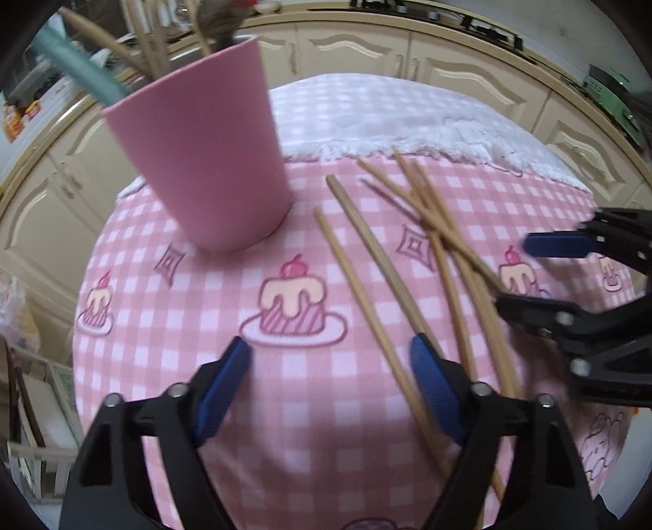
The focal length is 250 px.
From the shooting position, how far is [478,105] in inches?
9.54

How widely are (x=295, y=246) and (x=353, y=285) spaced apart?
1.67 inches

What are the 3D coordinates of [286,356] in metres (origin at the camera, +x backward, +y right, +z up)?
(-0.119, -0.021, -0.042)

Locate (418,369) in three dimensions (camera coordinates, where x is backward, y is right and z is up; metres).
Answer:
(-0.103, 0.041, -0.043)

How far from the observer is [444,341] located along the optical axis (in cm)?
11.9

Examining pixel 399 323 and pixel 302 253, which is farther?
pixel 302 253

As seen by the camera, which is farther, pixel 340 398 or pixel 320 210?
pixel 320 210

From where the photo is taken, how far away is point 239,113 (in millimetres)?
84

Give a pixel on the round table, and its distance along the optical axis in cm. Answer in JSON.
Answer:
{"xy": [122, 326], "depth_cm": 12.4}

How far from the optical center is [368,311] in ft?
0.42

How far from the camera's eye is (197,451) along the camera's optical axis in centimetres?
4.8

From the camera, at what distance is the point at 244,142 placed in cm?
9.6

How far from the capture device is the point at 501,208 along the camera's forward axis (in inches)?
6.29

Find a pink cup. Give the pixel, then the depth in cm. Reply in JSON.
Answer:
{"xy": [203, 151], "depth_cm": 8.5}

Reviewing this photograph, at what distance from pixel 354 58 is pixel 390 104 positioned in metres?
0.61

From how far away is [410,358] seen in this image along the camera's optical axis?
0.377ft

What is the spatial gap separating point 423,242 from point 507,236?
72 millimetres

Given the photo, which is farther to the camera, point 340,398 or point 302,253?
point 302,253

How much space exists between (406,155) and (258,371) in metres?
0.19
